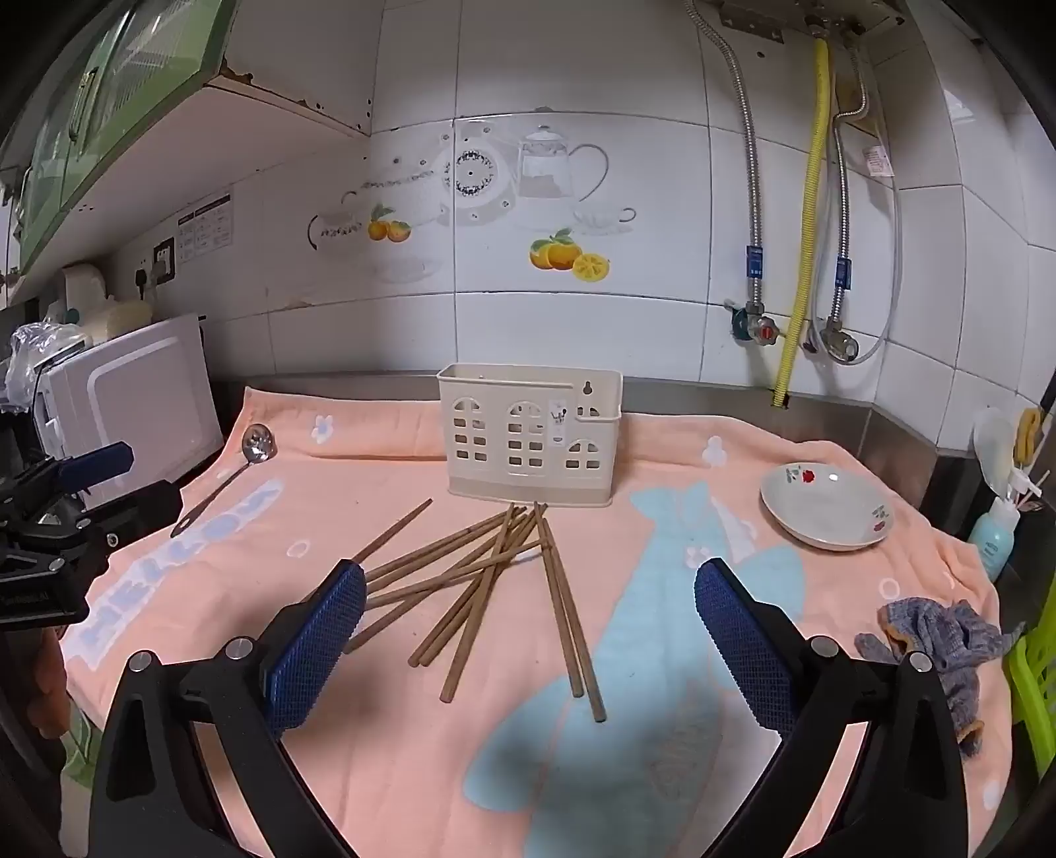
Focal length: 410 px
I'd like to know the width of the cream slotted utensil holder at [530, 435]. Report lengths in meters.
0.190 m
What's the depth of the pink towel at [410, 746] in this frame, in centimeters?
19.7 cm
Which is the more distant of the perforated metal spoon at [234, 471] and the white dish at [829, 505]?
the perforated metal spoon
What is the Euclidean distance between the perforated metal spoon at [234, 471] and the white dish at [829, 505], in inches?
33.1 in
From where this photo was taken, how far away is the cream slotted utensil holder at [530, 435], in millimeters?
422 mm
